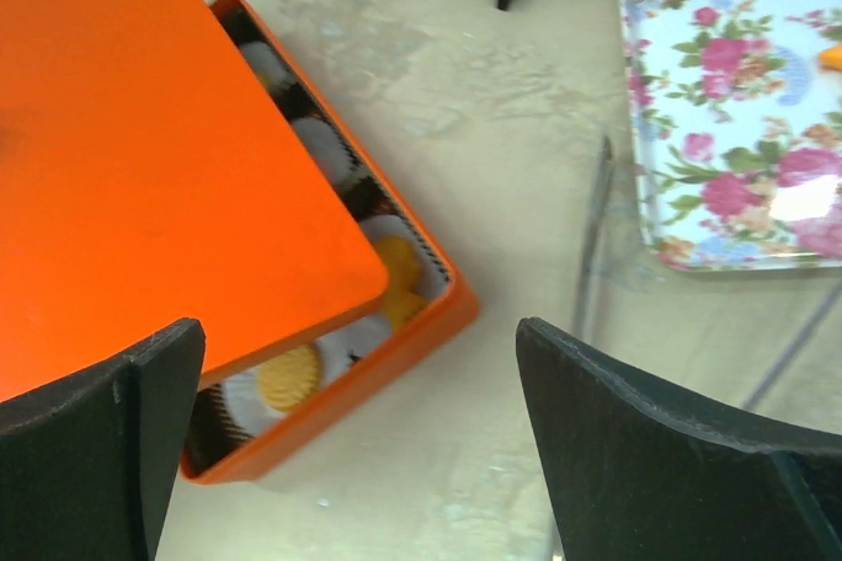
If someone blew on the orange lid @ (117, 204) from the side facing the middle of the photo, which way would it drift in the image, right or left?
Left.

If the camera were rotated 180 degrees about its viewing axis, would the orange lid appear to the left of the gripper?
No.

